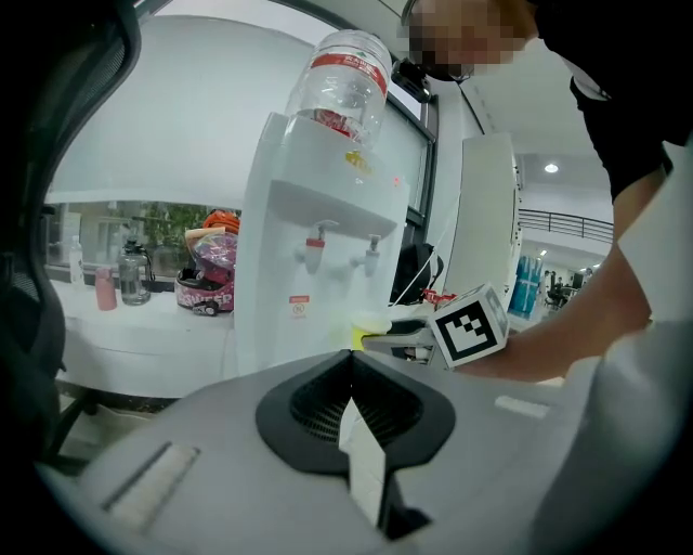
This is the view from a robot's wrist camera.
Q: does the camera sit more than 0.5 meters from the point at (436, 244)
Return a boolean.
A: true
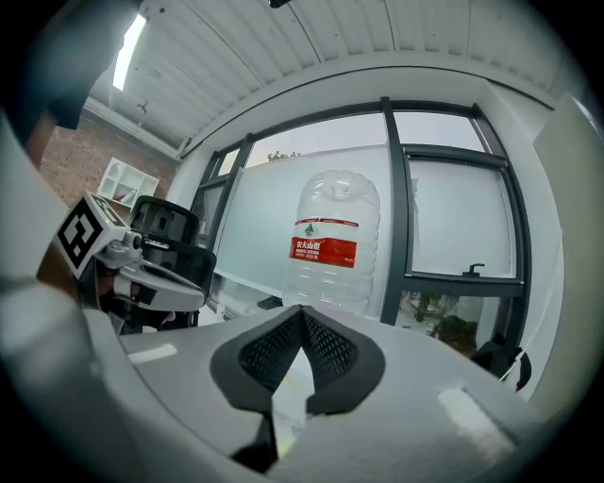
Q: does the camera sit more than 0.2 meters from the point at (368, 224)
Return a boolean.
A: true
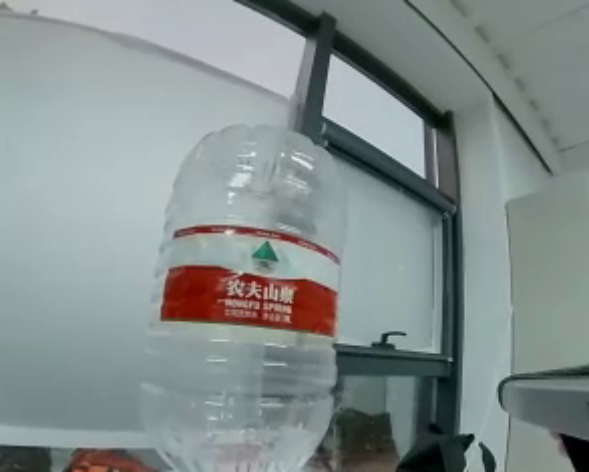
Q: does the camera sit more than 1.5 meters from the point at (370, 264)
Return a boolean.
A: false
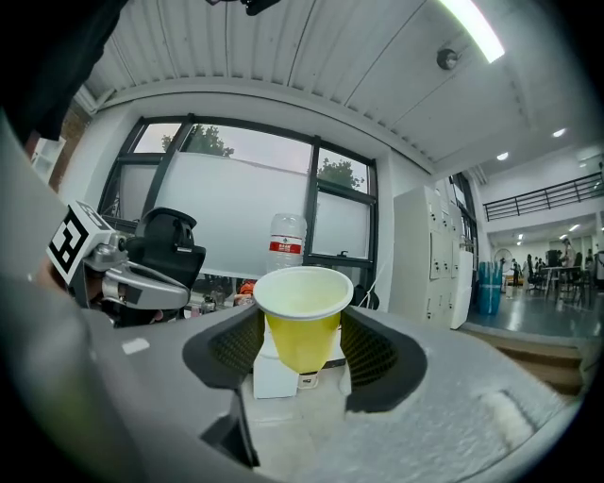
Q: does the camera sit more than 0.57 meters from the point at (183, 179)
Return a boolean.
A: true
